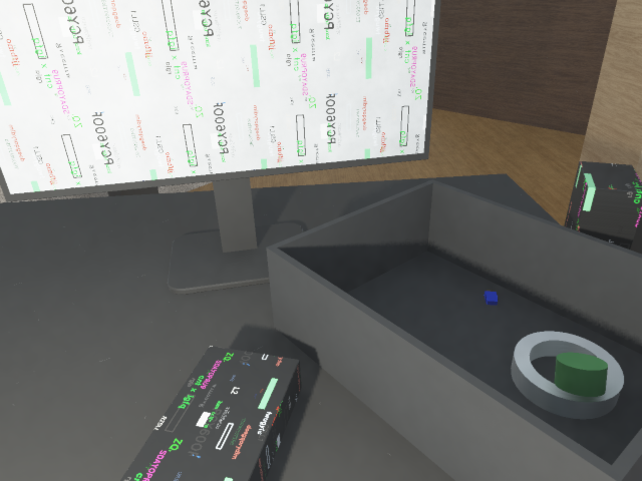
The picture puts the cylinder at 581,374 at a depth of 48.4 centimetres.
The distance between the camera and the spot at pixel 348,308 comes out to 49.5 centimetres.
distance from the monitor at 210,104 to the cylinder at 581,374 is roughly 54.4 centimetres
